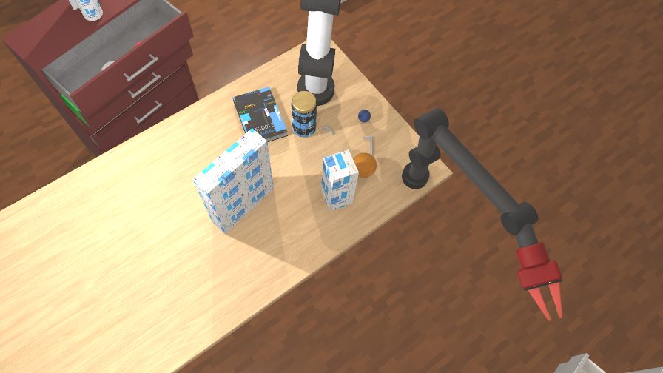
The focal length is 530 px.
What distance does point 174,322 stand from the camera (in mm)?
1383

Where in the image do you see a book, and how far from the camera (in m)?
[260,114], 1.627 m

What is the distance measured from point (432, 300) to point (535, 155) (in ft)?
3.009

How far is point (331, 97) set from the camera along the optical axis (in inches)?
66.14

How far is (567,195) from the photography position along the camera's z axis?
8.287ft

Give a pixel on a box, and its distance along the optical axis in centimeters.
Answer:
(339, 180), 134.8 centimeters

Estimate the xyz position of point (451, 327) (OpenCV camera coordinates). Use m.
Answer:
(0.511, 0.599, 2.243)

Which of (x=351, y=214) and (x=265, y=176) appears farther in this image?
(x=351, y=214)

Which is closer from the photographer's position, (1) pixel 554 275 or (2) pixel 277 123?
(1) pixel 554 275

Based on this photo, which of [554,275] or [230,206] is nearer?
[554,275]

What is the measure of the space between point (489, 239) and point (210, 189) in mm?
1572

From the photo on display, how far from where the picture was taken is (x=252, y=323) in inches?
87.11

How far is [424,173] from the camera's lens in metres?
1.523

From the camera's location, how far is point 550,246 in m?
2.415

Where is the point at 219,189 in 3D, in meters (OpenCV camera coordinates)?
(-0.267, 0.006, 1.257)

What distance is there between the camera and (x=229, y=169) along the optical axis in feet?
4.104

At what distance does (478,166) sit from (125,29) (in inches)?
57.37

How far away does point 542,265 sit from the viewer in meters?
1.251

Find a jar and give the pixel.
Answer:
[304,114]

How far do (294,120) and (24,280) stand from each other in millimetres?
852
